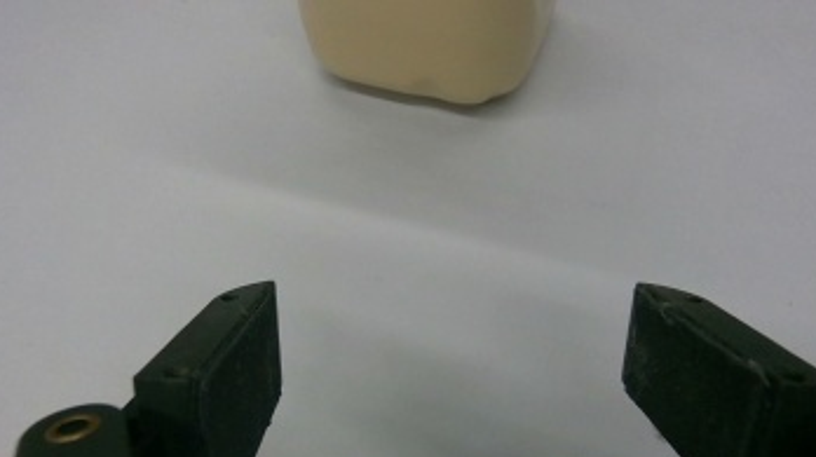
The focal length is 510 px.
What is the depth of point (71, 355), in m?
0.147
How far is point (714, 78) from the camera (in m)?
0.189
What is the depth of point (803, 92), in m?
0.182
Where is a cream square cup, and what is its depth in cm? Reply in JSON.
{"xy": [444, 50], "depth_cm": 15.8}
